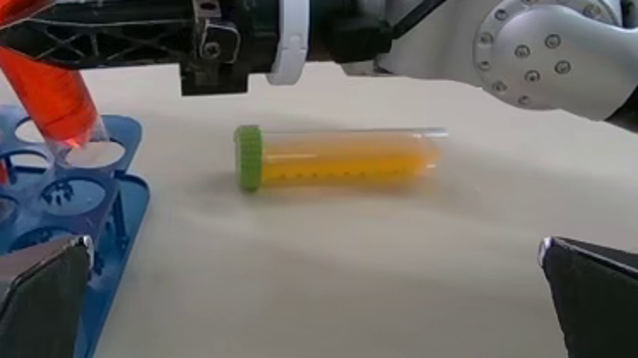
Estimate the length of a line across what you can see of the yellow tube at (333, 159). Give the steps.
True size ~ 11.5 cm
Opposite edges: (236, 159), (437, 159)
Size in the image = 437 - 236 = 201 px
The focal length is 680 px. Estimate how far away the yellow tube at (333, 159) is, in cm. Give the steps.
Distance from the camera = focal length * true size / size in the image = 680 * 11.5 / 201 = 38.9 cm
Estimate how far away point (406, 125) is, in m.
0.443
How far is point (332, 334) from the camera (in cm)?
30.1
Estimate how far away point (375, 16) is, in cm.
26.5
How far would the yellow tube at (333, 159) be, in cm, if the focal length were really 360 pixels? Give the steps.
Distance from the camera = focal length * true size / size in the image = 360 * 11.5 / 201 = 20.6 cm
